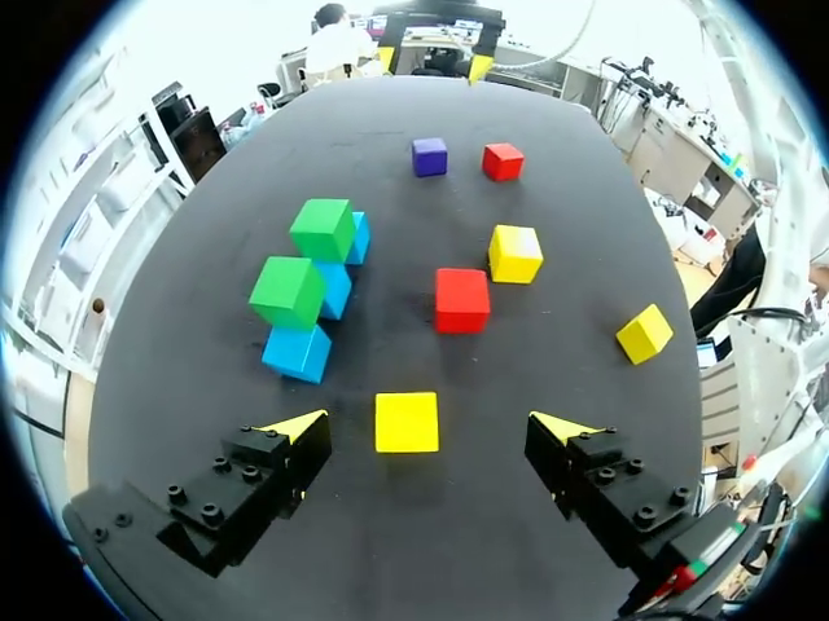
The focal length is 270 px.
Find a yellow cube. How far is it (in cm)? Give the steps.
Location: (408, 422)
Endpoints: (374, 423), (438, 423)
Apparent size = 438 − 374 = 64 px
Real size ≈ 3.2 cm
Depth = focal length × real size / apparent size = 270 × 3.2 / 64 = 13.5 cm
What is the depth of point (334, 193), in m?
0.248
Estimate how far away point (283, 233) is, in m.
0.225
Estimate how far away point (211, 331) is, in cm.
18.1
